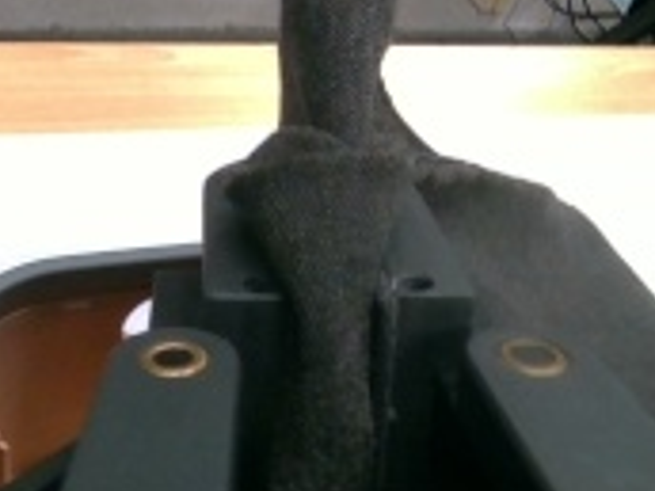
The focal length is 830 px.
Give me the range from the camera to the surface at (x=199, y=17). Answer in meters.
Roughly 1.525 m
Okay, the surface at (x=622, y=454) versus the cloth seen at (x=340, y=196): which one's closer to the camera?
The surface at (x=622, y=454)
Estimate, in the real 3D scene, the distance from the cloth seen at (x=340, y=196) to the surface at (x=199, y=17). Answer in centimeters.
Roughly 151.3 cm
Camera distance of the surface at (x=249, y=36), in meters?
Roughly 1.532 m
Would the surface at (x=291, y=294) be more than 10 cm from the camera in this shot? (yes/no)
No
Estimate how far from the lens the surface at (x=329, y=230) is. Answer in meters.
Roughly 0.092 m
